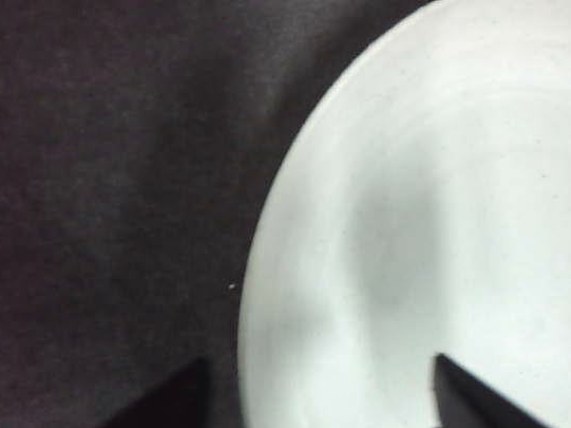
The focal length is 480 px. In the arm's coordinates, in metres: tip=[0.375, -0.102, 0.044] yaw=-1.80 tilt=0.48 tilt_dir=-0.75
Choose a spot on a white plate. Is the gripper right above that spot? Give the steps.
White plate: at (458, 208)
Going straight down, the gripper lands at: (317, 363)
Offset right in the picture ≈ 0.048 m
Offset up in the picture ≈ 0.046 m
Picture right, in the arm's axes = (cos(yaw), sin(yaw)) = (cos(-1.80), sin(-1.80)) = (-0.227, -0.974)
Picture up, in the arm's axes = (-sin(yaw), cos(yaw)) = (0.974, -0.227)
Move = offset right × picture right + offset up × picture up = 0.048 × (-0.227, -0.974) + 0.046 × (0.974, -0.227) = (0.034, -0.057) m
Goal = tip + move = (0.375, -0.102) + (0.034, -0.057) = (0.409, -0.159) m
Distance to move = √(0.034² + (-0.057)²) = 0.066 m
Lined up (within 0.02 m)? 0.066 ≥ 0.02, so no
